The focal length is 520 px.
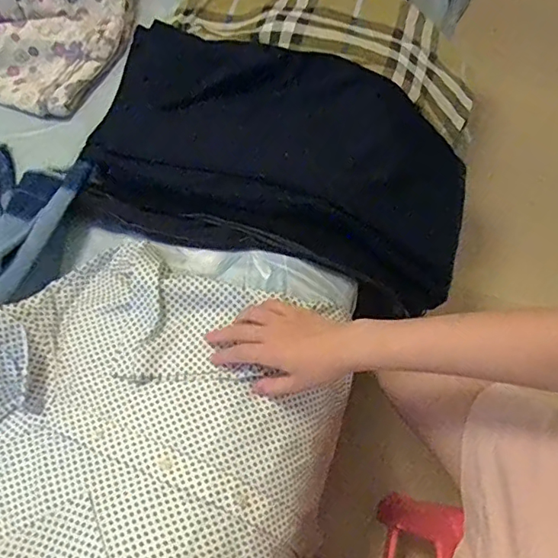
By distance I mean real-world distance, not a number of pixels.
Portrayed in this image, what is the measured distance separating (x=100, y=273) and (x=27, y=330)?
0.341ft

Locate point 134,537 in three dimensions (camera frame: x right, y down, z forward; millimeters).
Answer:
(-132, 237, 477)

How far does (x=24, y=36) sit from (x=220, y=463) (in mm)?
685

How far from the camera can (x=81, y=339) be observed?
586mm

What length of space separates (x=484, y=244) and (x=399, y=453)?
21.96 inches

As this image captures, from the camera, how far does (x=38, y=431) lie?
53.7 centimetres

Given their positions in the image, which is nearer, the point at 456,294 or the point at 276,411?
the point at 276,411

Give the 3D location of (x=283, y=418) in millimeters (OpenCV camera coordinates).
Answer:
(5, 145, 543)

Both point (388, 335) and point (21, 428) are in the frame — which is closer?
point (388, 335)

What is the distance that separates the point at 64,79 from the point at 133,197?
28.3cm

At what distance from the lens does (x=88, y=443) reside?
1.723ft

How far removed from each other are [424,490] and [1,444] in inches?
31.16

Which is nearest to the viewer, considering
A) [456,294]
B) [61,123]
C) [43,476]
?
[43,476]

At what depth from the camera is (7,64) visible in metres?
0.797

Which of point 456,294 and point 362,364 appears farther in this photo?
point 456,294

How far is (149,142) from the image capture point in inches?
23.98

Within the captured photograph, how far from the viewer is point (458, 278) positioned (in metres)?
1.248

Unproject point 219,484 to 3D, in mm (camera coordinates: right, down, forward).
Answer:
(-58, 198, 502)

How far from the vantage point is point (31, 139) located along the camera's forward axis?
731 millimetres

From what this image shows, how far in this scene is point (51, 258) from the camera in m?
0.617

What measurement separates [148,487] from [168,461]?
1.14 inches

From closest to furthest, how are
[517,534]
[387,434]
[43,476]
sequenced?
[517,534], [43,476], [387,434]

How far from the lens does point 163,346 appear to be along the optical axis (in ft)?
1.834
